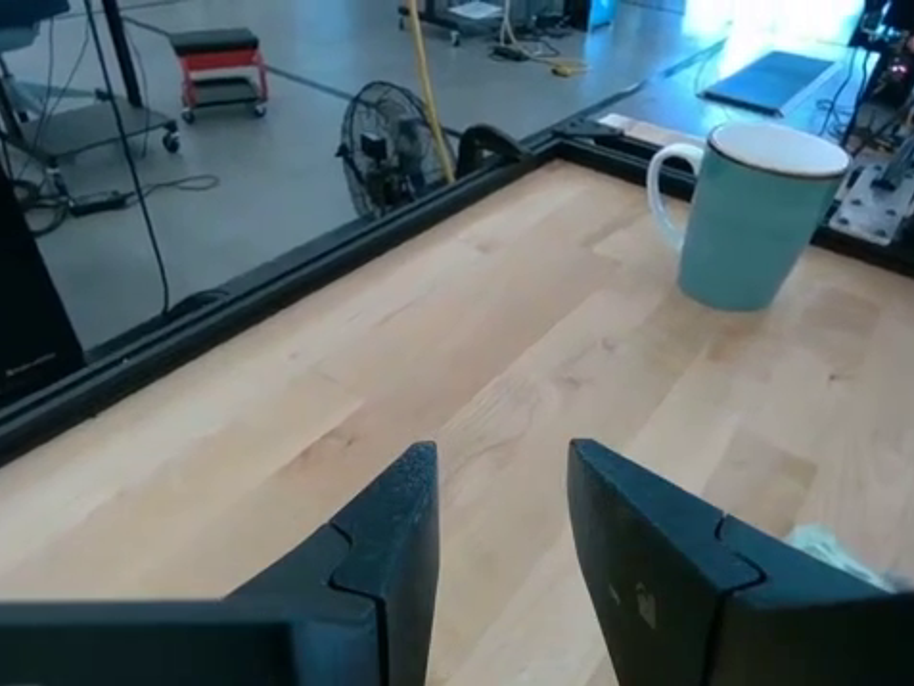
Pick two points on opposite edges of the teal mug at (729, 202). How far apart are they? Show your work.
Actual span: about 13.4 cm
Edges: (685, 292), (769, 124)
Apparent span = sqrt((769 - 685)^2 + (292 - 124)^2) = 188 px
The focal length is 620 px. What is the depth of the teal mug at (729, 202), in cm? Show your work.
Depth = focal length * actual span / apparent span = 620 * 13.4 / 188 = 44.2 cm
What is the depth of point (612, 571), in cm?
8.5
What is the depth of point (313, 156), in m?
2.806
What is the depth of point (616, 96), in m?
3.595
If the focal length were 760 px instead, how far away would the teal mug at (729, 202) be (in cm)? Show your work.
Depth = focal length * actual span / apparent span = 760 * 13.4 / 188 = 54.2 cm
